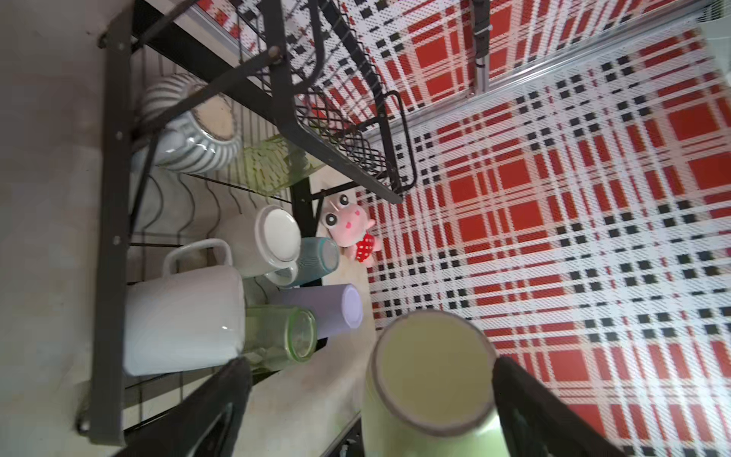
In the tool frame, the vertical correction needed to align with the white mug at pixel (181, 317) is 7.9 centimeters down.
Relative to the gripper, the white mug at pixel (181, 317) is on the left.
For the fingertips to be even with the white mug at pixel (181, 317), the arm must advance 10.4 centimeters.
